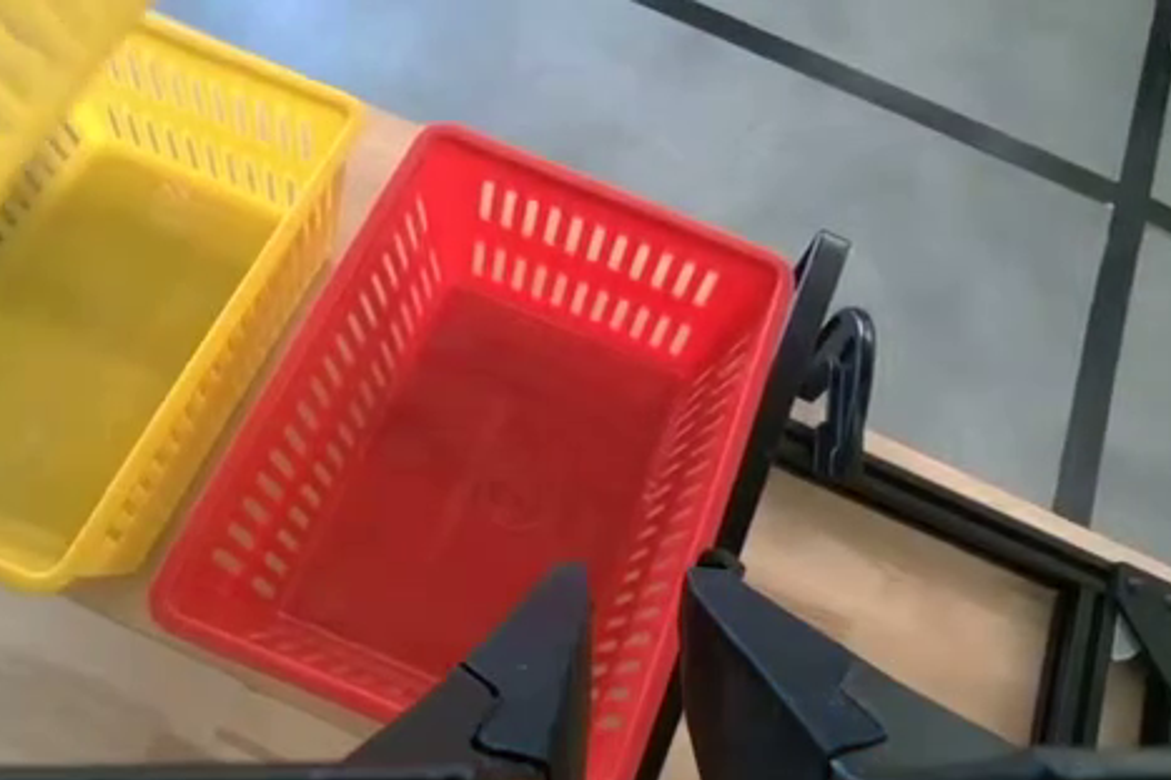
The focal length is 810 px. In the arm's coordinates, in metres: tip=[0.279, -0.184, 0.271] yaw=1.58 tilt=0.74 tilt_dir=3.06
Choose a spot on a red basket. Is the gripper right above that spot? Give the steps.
Red basket: at (500, 477)
Going straight down, the gripper lands at: (557, 691)
Error right in the image ≈ -0.018 m
Error up in the image ≈ 0.064 m
Image right, in the arm's axes = (cos(yaw), sin(yaw)) = (cos(1.58), sin(1.58)) = (-0.009, 1.000)
Image up, in the arm's axes = (-sin(yaw), cos(yaw)) = (-1.000, -0.009)
Move = error right * image right + error up * image up = -0.018 * (-0.009, 1.000) + 0.064 * (-1.000, -0.009) = (-0.064, -0.019) m
Target = tip + move = (0.279, -0.184) + (-0.064, -0.019) = (0.215, -0.203) m
Length of the move = sqrt((-0.064)^2 + (-0.019)^2) = 0.067 m
Lined up (within 0.02 m)? 0.067 >= 0.02, so no
